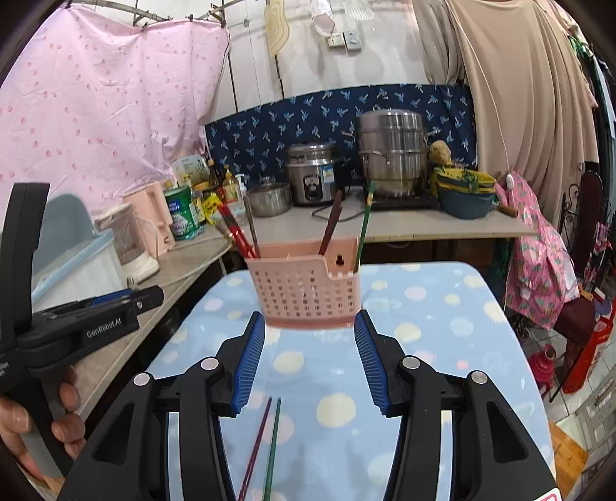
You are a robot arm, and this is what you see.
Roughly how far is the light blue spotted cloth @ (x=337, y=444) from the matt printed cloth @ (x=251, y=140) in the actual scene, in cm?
130.0cm

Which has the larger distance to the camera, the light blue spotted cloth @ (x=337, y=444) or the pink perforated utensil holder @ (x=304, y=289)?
The pink perforated utensil holder

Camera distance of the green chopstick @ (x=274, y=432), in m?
0.249m

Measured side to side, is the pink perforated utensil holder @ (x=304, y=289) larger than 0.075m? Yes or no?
Yes

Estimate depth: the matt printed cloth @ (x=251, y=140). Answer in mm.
1137mm

